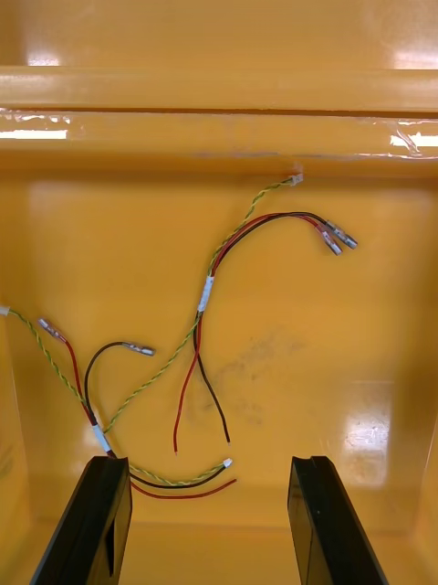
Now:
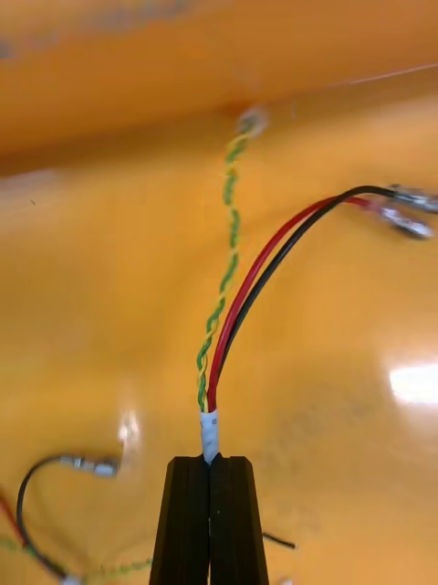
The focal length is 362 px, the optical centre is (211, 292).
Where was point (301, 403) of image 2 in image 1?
[265, 335]
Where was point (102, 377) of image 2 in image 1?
[162, 296]
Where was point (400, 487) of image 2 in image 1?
[313, 404]
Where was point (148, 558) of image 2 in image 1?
[153, 424]
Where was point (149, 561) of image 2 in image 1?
[152, 427]
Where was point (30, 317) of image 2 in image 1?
[134, 254]
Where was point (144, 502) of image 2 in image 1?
[162, 382]
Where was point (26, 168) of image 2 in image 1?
[157, 180]
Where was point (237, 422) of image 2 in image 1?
[228, 340]
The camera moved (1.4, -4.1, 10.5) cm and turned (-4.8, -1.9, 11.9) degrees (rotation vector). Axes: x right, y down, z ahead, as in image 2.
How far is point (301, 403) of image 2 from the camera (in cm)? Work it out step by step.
Match in image 1: (265, 335)
Lens distortion: small
Without the rotation = (265, 335) rotated by (4.8, 1.9, -11.9) degrees = (282, 292)
Parallax in y = 292 − 403 = -111 px
Pixels from centre = 292 − 292 = 0 px
Depth = (focal length × move down − pixels from centre × move ahead) / parallax = (362 × (-4.1) − 0 × 10.5) / (-111) = (-1484.2 − 0) / (-111) = -1484.2 / (-111) = 13.4 cm
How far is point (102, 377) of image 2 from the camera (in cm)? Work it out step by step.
Match in image 1: (162, 296)
Lens distortion: small
Without the rotation = (162, 296) rotated by (4.8, 1.9, -11.9) degrees = (173, 275)
Parallax in y = 275 − 377 = -102 px
Pixels from centre = 275 − 292 = -17 px
Depth = (focal length × move down − pixels from centre × move ahead) / parallax = (362 × (-4.1) − (-17) × 10.5) / (-102) = (-1484.2 − (-178.5)) / (-102) = -1305.7 / (-102) = 12.8 cm
